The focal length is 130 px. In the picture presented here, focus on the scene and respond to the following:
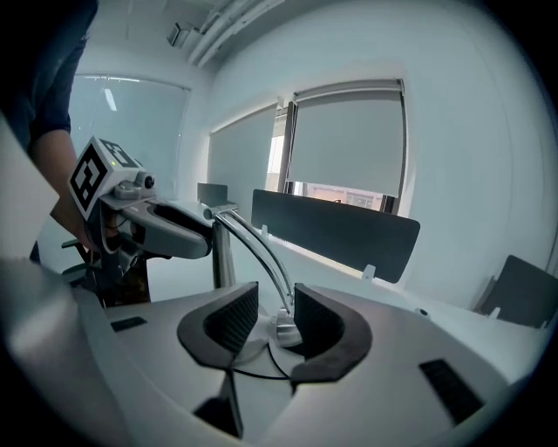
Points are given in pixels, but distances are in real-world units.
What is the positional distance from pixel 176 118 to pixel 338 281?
238.8 cm

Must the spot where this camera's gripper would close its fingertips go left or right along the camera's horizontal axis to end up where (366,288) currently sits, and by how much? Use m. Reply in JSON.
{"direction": "right", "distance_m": 0.324}

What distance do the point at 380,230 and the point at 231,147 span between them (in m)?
1.47

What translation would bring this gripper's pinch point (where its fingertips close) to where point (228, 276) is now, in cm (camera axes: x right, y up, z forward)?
(-5.9, -2.2, 5.7)

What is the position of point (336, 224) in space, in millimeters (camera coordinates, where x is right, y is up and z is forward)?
(236, -17, 503)

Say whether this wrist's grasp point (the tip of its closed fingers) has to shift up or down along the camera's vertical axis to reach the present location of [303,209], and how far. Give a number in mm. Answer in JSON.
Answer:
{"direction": "up", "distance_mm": 105}

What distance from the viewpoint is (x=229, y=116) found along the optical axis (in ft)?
3.82

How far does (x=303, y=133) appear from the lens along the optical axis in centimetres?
82.0

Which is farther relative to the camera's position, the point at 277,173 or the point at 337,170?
the point at 277,173

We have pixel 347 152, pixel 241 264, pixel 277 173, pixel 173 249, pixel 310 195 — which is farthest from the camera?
pixel 310 195

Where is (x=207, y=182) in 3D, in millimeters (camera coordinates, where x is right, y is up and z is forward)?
(-1030, 556, 1731)

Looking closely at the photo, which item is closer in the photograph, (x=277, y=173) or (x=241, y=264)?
(x=241, y=264)

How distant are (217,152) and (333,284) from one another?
1.78 meters

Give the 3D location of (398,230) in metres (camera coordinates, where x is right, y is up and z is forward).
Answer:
(0.407, -0.033, 0.357)

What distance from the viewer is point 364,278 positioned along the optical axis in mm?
434

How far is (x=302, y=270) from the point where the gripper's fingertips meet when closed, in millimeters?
438

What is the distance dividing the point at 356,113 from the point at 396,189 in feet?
1.64

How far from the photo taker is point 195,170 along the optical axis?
165.3 centimetres

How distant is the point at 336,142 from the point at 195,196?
6.274 ft

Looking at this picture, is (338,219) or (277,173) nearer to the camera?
(338,219)

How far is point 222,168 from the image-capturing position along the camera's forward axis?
1.40 m

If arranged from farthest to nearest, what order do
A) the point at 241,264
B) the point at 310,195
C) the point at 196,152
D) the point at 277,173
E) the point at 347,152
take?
the point at 196,152 > the point at 310,195 > the point at 277,173 > the point at 347,152 > the point at 241,264

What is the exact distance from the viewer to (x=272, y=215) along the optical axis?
722 millimetres

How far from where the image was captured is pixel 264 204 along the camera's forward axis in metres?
0.75

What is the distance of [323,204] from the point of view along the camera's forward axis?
53.0 cm

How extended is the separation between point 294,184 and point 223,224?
3.220 ft

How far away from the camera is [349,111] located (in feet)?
2.01
